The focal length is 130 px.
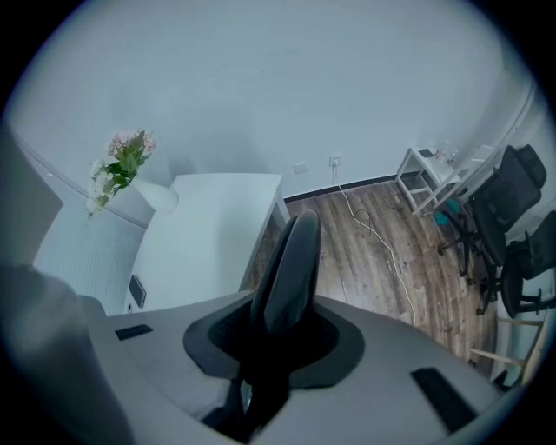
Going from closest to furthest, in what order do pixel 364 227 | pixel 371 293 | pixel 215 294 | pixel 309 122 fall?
1. pixel 215 294
2. pixel 309 122
3. pixel 371 293
4. pixel 364 227

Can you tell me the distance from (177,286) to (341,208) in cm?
123.4

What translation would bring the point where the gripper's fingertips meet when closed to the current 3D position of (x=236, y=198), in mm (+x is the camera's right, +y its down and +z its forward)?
(-124, -140, 285)

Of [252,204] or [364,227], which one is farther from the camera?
[364,227]

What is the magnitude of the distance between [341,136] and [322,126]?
0.15 meters

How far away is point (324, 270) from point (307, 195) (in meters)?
0.68

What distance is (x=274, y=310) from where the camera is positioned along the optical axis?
0.07 m

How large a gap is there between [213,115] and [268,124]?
0.933ft

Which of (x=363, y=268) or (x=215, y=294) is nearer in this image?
(x=215, y=294)

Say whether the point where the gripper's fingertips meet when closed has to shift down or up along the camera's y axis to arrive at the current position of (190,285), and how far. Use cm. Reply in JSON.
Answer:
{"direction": "down", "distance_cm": 11.3}

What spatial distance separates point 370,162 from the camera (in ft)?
2.90

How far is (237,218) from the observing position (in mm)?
359

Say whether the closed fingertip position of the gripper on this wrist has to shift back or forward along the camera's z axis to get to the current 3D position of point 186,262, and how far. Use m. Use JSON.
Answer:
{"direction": "forward", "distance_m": 0.239}

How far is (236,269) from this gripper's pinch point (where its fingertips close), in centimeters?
22.0

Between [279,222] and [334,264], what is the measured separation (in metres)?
0.62

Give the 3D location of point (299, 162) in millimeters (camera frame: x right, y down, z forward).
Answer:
(142, -448, 851)

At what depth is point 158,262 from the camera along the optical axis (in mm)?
382

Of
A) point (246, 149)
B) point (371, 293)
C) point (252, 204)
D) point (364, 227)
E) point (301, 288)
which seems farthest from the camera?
point (364, 227)

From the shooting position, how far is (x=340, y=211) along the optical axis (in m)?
1.10

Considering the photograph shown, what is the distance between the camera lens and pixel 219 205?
400 mm

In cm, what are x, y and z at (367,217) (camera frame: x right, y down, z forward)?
(77.4, -7.7, 102.4)

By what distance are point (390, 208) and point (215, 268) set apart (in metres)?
1.41

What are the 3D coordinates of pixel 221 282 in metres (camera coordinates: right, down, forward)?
(-0.140, 0.137, 0.295)

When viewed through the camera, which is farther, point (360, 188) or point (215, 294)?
point (360, 188)

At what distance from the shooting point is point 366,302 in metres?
0.79

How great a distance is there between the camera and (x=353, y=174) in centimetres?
100.5

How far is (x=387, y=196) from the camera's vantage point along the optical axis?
1044mm
